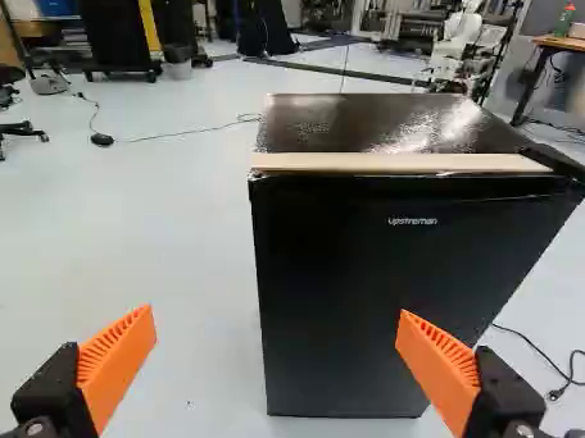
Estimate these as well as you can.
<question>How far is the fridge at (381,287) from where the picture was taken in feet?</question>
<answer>approx. 1.8 feet</answer>
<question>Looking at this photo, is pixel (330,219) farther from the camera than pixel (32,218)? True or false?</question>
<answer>false</answer>
